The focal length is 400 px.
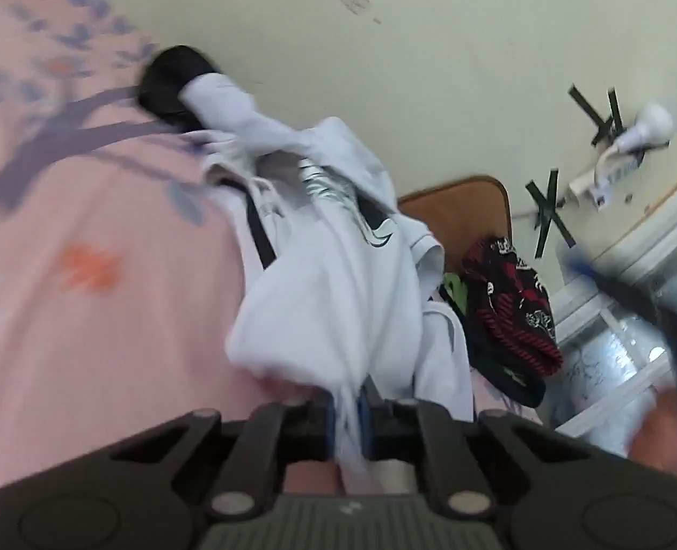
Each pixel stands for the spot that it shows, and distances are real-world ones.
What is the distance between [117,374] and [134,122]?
0.217 metres

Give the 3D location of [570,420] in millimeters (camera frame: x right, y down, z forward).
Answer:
(476, 296, 681)

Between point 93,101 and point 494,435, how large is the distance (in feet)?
1.005

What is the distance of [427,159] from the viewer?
56.2 cm

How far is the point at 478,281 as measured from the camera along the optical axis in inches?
22.78

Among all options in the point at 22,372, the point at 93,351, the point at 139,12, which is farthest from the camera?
the point at 139,12

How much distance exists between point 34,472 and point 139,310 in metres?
0.089

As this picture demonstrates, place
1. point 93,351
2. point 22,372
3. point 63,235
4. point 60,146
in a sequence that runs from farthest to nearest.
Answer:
point 60,146, point 63,235, point 93,351, point 22,372

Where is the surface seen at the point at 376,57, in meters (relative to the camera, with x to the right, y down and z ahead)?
(0.046, -0.273, 0.446)

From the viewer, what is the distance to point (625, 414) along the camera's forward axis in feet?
2.061

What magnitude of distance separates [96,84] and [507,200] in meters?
0.623

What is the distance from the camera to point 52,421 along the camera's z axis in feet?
0.313

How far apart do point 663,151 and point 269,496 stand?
3.187 ft

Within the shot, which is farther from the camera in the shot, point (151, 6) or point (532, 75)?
point (532, 75)

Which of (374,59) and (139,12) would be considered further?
(374,59)

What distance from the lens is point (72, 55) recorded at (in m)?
0.229

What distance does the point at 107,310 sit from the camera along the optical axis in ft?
0.472

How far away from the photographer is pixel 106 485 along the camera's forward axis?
57mm

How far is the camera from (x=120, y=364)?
0.436 feet

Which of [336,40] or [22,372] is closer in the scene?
[22,372]

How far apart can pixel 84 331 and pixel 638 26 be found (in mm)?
838

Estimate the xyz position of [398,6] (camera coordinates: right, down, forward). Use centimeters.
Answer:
(7.0, -32.9, 40.5)

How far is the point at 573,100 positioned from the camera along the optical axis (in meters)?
0.538
